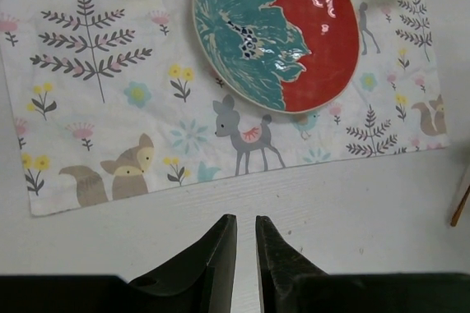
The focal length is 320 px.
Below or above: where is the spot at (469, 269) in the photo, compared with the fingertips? In the photo, the spot at (469, 269) is below the fingertips.
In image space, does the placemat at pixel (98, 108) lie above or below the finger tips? The placemat at pixel (98, 108) appears above the finger tips in the picture.
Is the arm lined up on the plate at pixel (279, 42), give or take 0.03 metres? no
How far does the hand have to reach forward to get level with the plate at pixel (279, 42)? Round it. Still 0.30 metres.
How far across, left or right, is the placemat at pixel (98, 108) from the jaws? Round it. Just about 0.15 metres left.
